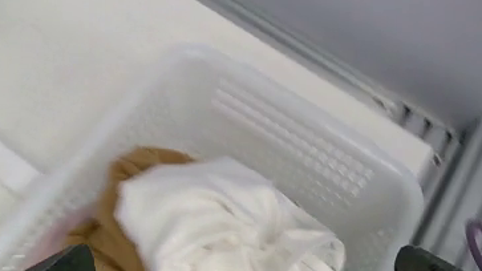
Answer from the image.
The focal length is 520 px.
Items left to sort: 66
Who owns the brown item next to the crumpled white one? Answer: The photo can't tell us who owns it.
How far should the end effector advance along its axis to be level with the white basket at (267, 98)? Tell me briefly. Answer: Close to 0.282 meters.
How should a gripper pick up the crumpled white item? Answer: Pinch a raised fold gently and lift it slowly so it doesn't snag or tear.
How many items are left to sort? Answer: 66 items
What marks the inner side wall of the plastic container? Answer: Rows of small slots
gripper to the white basket at (267, 98): go left or go right? Tell me briefly. Answer: Right, judging by the image.
